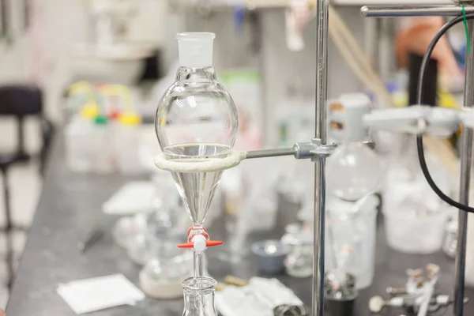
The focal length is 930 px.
Prompt: From this vantage point, how far off is the metal support rod at (414, 11) in centimetres? Leave out the unit.
Response: 94.2

Prompt: From this vantage point, how far off is the separatory funnel in centimetres? Leave out the unit.
Response: 90.6

Prompt: From this vantage point, how far off is the spot at (126, 262) in centimetres? Leave out the unit.
Response: 129.2

Prompt: From this vantage point, how far off is the white cotton wrap in centimetres? Leave out the unit.
Response: 86.5

Prompt: From this vantage point, how far off is the spot at (408, 201) in centimetres? Leave out the unit.
Response: 132.1

Prompt: From this vantage point, how far off is the spot at (341, 240) in centimetres? Leave out the unit.
Response: 117.1

